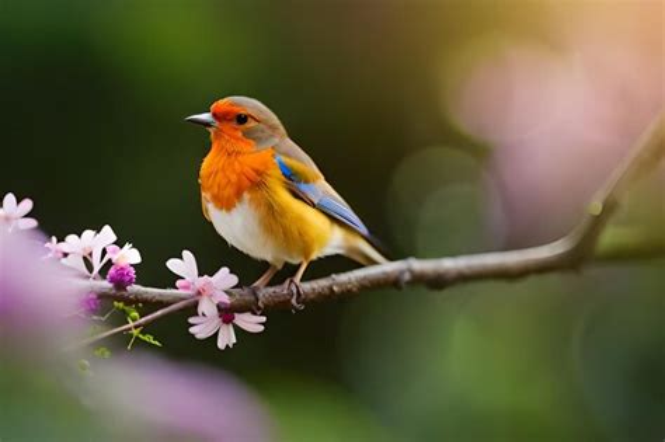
the bird near (272, 195) width across (inches): 2.3
object width the thin twig near (138, 322) (inches): 0.1
the thin twig near (138, 322) length estimate (inches): 2.1
closer to camera (the thin twig near (138, 322) vs the bird near (272, 195)): thin twig
